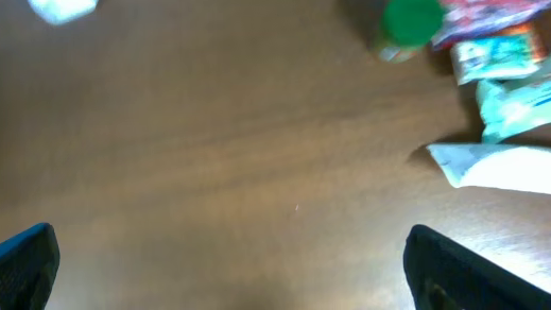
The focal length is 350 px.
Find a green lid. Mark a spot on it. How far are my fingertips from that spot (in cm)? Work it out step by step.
Where the fingertips would meet: pixel (226, 244), depth: about 9.5 cm
Green lid: pixel (415, 12), depth: about 40.7 cm
Ahead = object depth - fingertip depth = 40.7 - 9.5 = 31.2 cm
Right of the fingertips: about 22.4 cm
Down from the fingertips: about -16.1 cm
Straight-line distance = sqrt(ahead^2 + right^2 + down^2) = sqrt(31.2^2 + 22.4^2 + (-16.1)^2) = 41.6 cm
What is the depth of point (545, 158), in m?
0.391
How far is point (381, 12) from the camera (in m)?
0.503
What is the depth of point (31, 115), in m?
0.575
